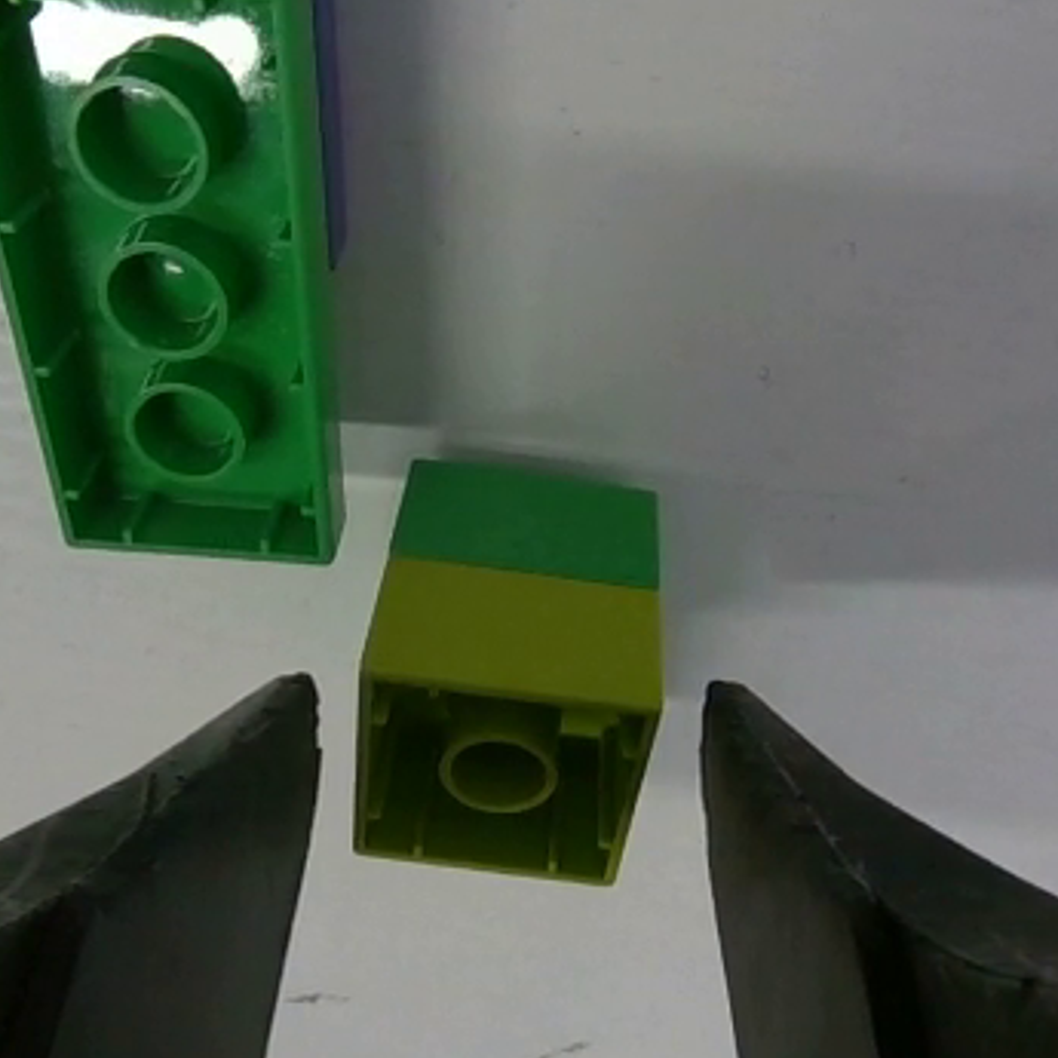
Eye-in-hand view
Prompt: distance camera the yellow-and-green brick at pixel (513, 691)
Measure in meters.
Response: 0.125 meters

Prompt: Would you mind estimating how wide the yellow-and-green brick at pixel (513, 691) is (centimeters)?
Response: 3.2 centimeters

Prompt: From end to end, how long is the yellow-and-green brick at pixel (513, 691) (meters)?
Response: 0.049 meters

